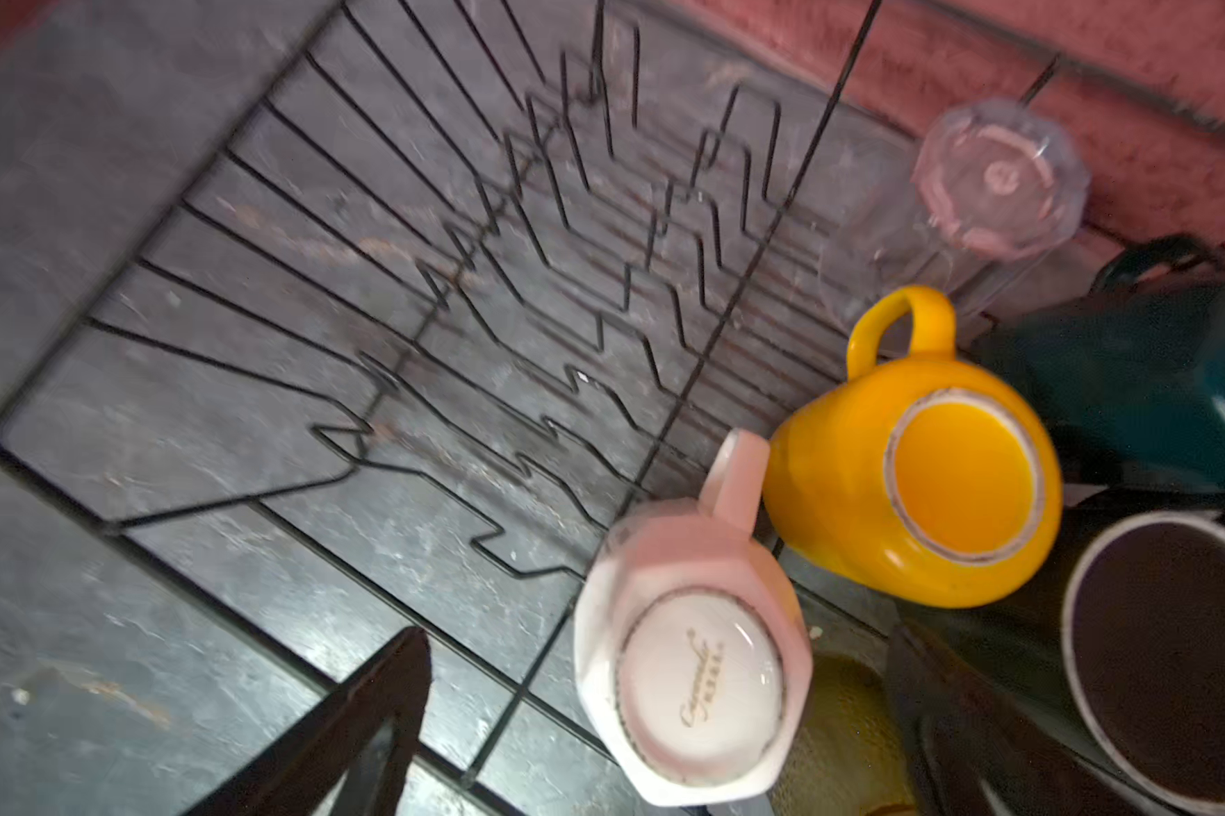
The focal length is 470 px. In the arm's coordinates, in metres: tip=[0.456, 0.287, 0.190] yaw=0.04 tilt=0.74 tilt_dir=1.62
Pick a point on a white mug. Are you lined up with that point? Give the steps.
White mug: at (693, 652)
Where the gripper would land, going straight down: (647, 621)
Gap right in the picture ≈ 0.013 m
Gap up in the picture ≈ -0.008 m
Picture right, in the arm's axes = (cos(yaw), sin(yaw)) = (cos(0.04), sin(0.04)) = (0.999, 0.040)
Picture up, in the arm's axes = (-sin(yaw), cos(yaw)) = (-0.040, 0.999)
Move = gap right × picture right + gap up × picture up = 0.013 × (0.999, 0.040) + (-0.008) × (-0.040, 0.999) = (0.013, -0.007) m
Target = tip + move = (0.456, 0.287) + (0.013, -0.007) = (0.469, 0.280) m
Length of the move = √(0.013² + (-0.007)²) = 0.015 m
Lined up (within 0.02 m)? 0.015 < 0.02, so yes
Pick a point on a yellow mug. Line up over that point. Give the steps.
Yellow mug: at (911, 490)
Where the gripper would land, going straight down: (647, 621)
Gap right in the picture ≈ 0.084 m
Gap up in the picture ≈ 0.034 m
Picture right, in the arm's axes = (cos(yaw), sin(yaw)) = (cos(0.04), sin(0.04)) = (0.999, 0.040)
Picture up, in the arm's axes = (-sin(yaw), cos(yaw)) = (-0.040, 0.999)
Move = gap right × picture right + gap up × picture up = 0.084 × (0.999, 0.040) + 0.034 × (-0.040, 0.999) = (0.083, 0.037) m
Target = tip + move = (0.456, 0.287) + (0.083, 0.037) = (0.539, 0.324) m
Length of the move = √(0.083² + 0.037²) = 0.091 m
Already lined up (within 0.02 m)? 0.091 ≥ 0.02, so no
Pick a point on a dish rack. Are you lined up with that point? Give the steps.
Dish rack: at (448, 319)
Where the gripper would land, going straight down: (647, 621)
Gap right in the picture ≈ -0.124 m
Gap up in the picture ≈ 0.139 m
Picture right, in the arm's axes = (cos(yaw), sin(yaw)) = (cos(0.04), sin(0.04)) = (0.999, 0.040)
Picture up, in the arm's axes = (-sin(yaw), cos(yaw)) = (-0.040, 0.999)
Move = gap right × picture right + gap up × picture up = -0.124 × (0.999, 0.040) + 0.139 × (-0.040, 0.999) = (-0.129, 0.134) m
Target = tip + move = (0.456, 0.287) + (-0.129, 0.134) = (0.327, 0.421) m
Length of the move = √((-0.129)² + 0.134²) = 0.186 m
Lined up (within 0.02 m)? 0.186 ≥ 0.02, so no
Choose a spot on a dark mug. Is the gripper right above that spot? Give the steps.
Dark mug: at (1171, 374)
Where the gripper would land, going straight down: (647, 621)
Gap right in the picture ≈ 0.174 m
Gap up in the picture ≈ 0.068 m
Picture right, in the arm's axes = (cos(yaw), sin(yaw)) = (cos(0.04), sin(0.04)) = (0.999, 0.040)
Picture up, in the arm's axes = (-sin(yaw), cos(yaw)) = (-0.040, 0.999)
Move = gap right × picture right + gap up × picture up = 0.174 × (0.999, 0.040) + 0.068 × (-0.040, 0.999) = (0.171, 0.075) m
Target = tip + move = (0.456, 0.287) + (0.171, 0.075) = (0.627, 0.362) m
Length of the move = √(0.171² + 0.075²) = 0.187 m
Lined up (within 0.02 m)? 0.187 ≥ 0.02, so no
